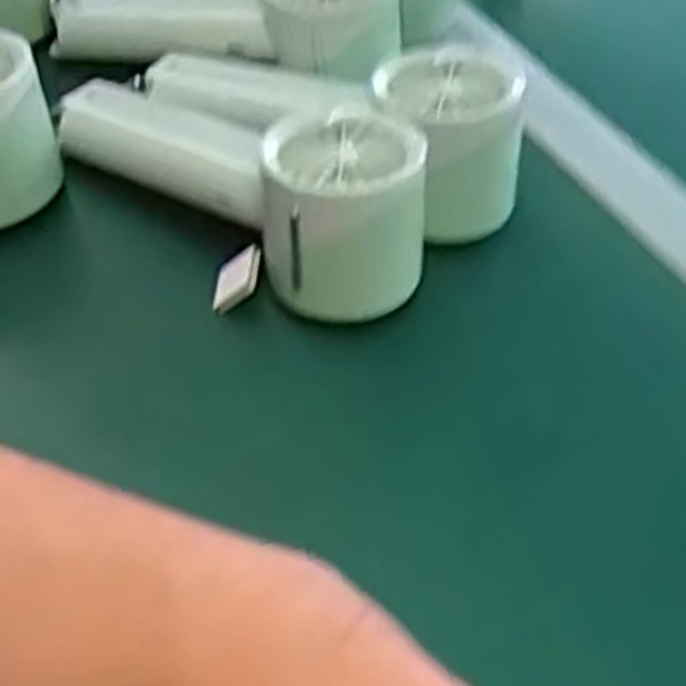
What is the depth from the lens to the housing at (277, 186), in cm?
42.4
